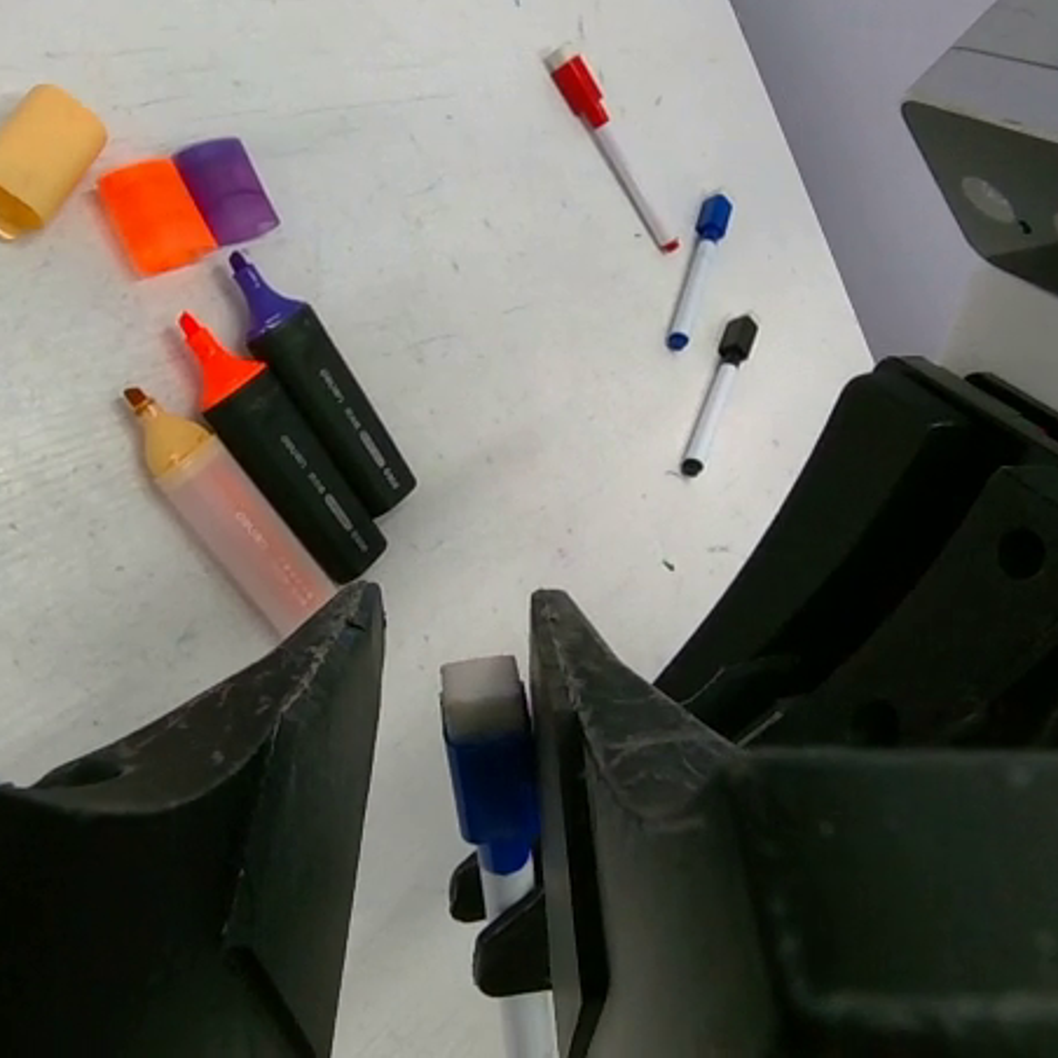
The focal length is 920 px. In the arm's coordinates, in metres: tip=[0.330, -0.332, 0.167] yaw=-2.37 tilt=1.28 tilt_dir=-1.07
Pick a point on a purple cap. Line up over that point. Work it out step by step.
Purple cap: pixel (214, 167)
Going straight down, the gripper lands at: (116, 680)
Offset right in the image ≈ 0.006 m
Offset up in the image ≈ 0.162 m
Image right, in the arm's axes = (cos(yaw), sin(yaw)) = (cos(-2.37), sin(-2.37)) = (-0.717, -0.697)
Image up, in the arm's axes = (-sin(yaw), cos(yaw)) = (0.697, -0.717)
Move = offset right × image right + offset up × image up = 0.006 × (-0.717, -0.697) + 0.162 × (0.697, -0.717) = (0.109, -0.120) m
Goal = tip + move = (0.330, -0.332) + (0.109, -0.120) = (0.439, -0.452) m
Length of the move = √(0.109² + (-0.120)²) = 0.162 m
Lined up before moving (within 0.02 m)? 0.162 ≥ 0.02, so no
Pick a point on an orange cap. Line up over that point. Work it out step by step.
Orange cap: pixel (157, 221)
Going straight down, the gripper lands at: (116, 680)
Offset right in the image ≈ -0.010 m (measured parallel to the ground, though from here the point appears right of the landing spot)
Offset up in the image ≈ 0.136 m
Image right, in the arm's axes = (cos(yaw), sin(yaw)) = (cos(-2.37), sin(-2.37)) = (-0.717, -0.697)
Image up, in the arm's axes = (-sin(yaw), cos(yaw)) = (0.697, -0.717)
Move = offset right × image right + offset up × image up = -0.010 × (-0.717, -0.697) + 0.136 × (0.697, -0.717) = (0.102, -0.091) m
Goal = tip + move = (0.330, -0.332) + (0.102, -0.091) = (0.432, -0.423) m
Length of the move = √(0.102² + (-0.091)²) = 0.137 m
Lined up before moving (within 0.02 m)? 0.137 ≥ 0.02, so no
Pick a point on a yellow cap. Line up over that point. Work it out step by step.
Yellow cap: pixel (31, 162)
Going straight down, the gripper lands at: (116, 680)
Offset right in the image ≈ -0.048 m
Offset up in the image ≈ 0.137 m
Image right, in the arm's axes = (cos(yaw), sin(yaw)) = (cos(-2.37), sin(-2.37)) = (-0.717, -0.697)
Image up, in the arm's axes = (-sin(yaw), cos(yaw)) = (0.697, -0.717)
Move = offset right × image right + offset up × image up = -0.048 × (-0.717, -0.697) + 0.137 × (0.697, -0.717) = (0.130, -0.065) m
Goal = tip + move = (0.330, -0.332) + (0.130, -0.065) = (0.460, -0.397) m
Length of the move = √(0.130² + (-0.065)²) = 0.145 m
Lined up before moving (within 0.02 m)? 0.145 ≥ 0.02, so no
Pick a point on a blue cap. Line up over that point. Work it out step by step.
Blue cap: pixel (715, 216)
Going straight down, the gripper lands at: (116, 680)
Offset right in the image ≈ 0.279 m
Offset up in the image ≈ 0.263 m
Image right, in the arm's axes = (cos(yaw), sin(yaw)) = (cos(-2.37), sin(-2.37)) = (-0.717, -0.697)
Image up, in the arm's axes = (-sin(yaw), cos(yaw)) = (0.697, -0.717)
Move = offset right × image right + offset up × image up = 0.279 × (-0.717, -0.697) + 0.263 × (0.697, -0.717) = (-0.017, -0.383) m
Goal = tip + move = (0.330, -0.332) + (-0.017, -0.383) = (0.313, -0.715) m
Length of the move = √((-0.017)² + (-0.383)²) = 0.383 m
Lined up before moving (within 0.02 m)? 0.383 ≥ 0.02, so no
